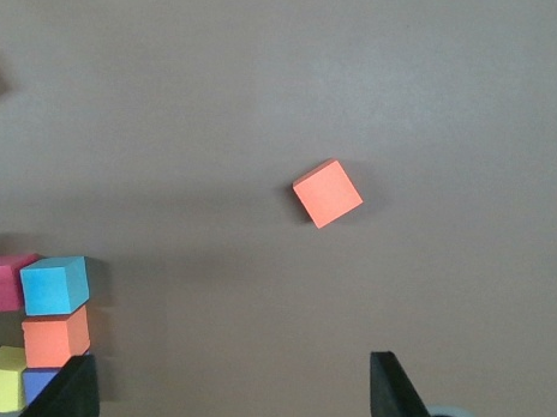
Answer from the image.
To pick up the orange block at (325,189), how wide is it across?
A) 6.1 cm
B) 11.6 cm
A) 6.1 cm
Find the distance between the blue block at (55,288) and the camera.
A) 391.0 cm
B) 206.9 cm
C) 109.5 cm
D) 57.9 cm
D) 57.9 cm
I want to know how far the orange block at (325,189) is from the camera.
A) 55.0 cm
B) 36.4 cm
A) 55.0 cm
